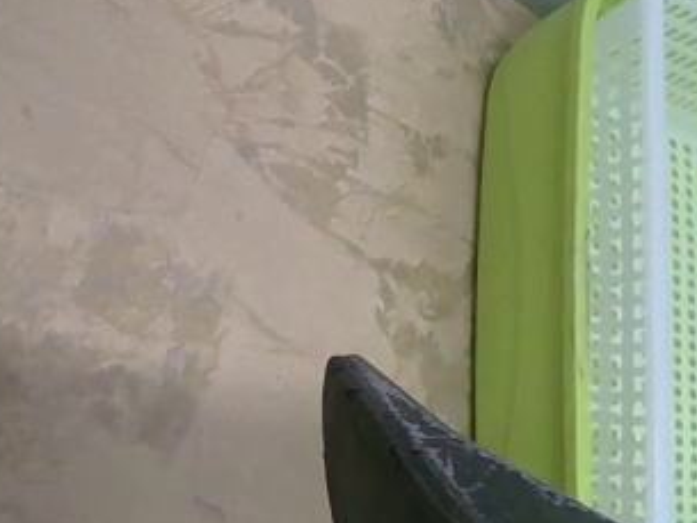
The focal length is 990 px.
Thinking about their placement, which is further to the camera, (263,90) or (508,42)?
(508,42)

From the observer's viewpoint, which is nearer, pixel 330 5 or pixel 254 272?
pixel 254 272

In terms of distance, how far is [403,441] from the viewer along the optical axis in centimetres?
10.8

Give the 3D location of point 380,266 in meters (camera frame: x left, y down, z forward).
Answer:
(-0.013, 0.002, 0.487)

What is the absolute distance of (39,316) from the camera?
366 millimetres

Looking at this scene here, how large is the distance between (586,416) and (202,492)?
0.550ft

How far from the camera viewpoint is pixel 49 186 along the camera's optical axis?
37.3 cm

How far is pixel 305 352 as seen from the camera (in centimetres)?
45.2

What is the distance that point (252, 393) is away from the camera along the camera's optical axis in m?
0.430

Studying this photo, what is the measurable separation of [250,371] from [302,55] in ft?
0.496

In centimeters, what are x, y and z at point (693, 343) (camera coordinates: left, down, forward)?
(-20.4, 4.8, 64.0)

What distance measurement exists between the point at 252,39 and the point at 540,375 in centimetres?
20.3

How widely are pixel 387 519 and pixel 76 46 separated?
0.323m

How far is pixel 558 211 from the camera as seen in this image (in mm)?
474

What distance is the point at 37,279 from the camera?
366 mm

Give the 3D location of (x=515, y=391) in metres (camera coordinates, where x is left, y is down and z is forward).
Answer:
(-0.075, 0.061, 0.488)

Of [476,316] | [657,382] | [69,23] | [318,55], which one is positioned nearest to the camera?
[69,23]

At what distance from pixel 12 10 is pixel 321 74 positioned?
0.518ft

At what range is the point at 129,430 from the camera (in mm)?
388

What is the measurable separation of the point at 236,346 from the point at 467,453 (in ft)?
1.064

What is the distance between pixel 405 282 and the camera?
0.497 m

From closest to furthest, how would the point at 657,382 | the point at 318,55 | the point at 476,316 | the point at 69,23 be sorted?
1. the point at 69,23
2. the point at 657,382
3. the point at 318,55
4. the point at 476,316
